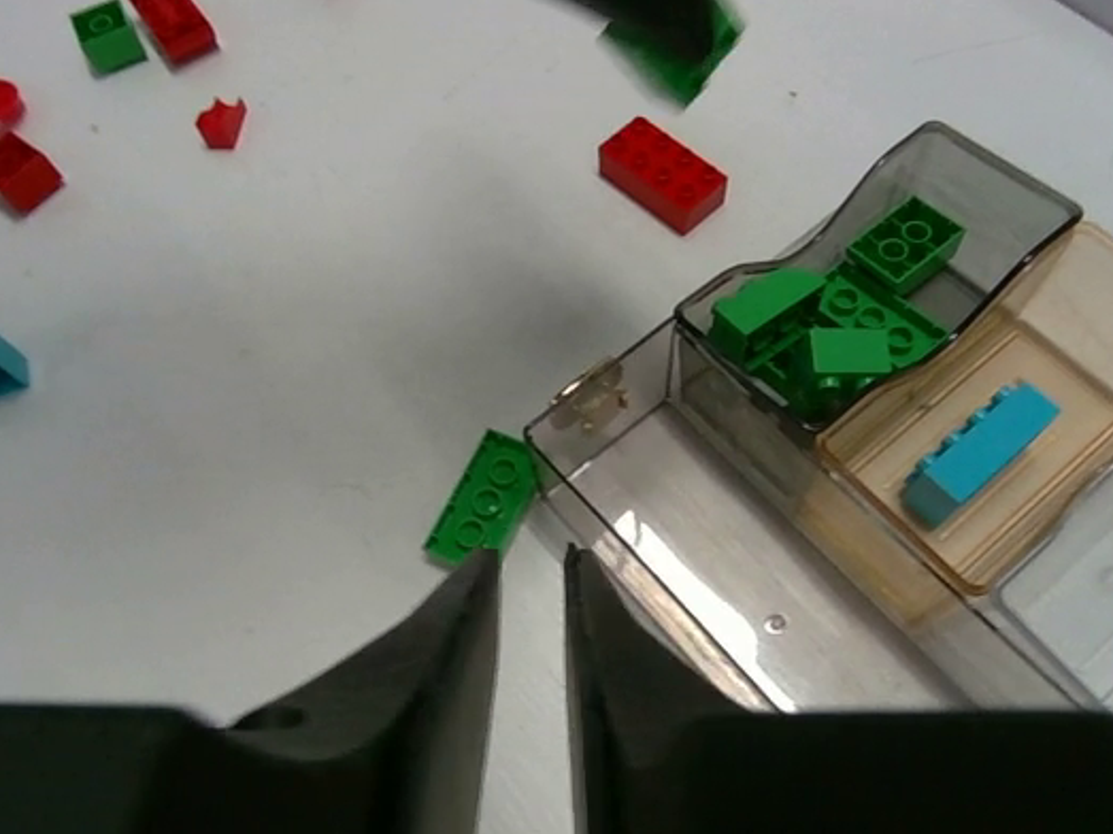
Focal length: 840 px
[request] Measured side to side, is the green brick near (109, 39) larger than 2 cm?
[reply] yep
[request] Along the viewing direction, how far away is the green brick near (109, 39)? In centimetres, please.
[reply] 49.4 cm
